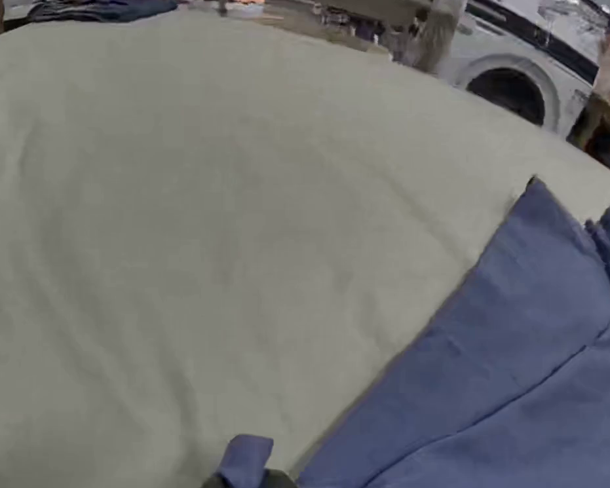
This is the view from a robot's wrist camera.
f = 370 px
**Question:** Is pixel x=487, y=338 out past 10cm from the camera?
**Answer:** Yes.

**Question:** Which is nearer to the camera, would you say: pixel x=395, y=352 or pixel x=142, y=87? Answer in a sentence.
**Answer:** Of pixel x=395, y=352 and pixel x=142, y=87, the lower depth value goes to pixel x=395, y=352.

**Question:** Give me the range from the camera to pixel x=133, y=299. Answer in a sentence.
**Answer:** Looking through the camera, pixel x=133, y=299 is about 16.3cm away.

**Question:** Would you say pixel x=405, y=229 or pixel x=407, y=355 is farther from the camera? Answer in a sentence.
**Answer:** Of pixel x=405, y=229 and pixel x=407, y=355, the more remote from the camera is pixel x=405, y=229.

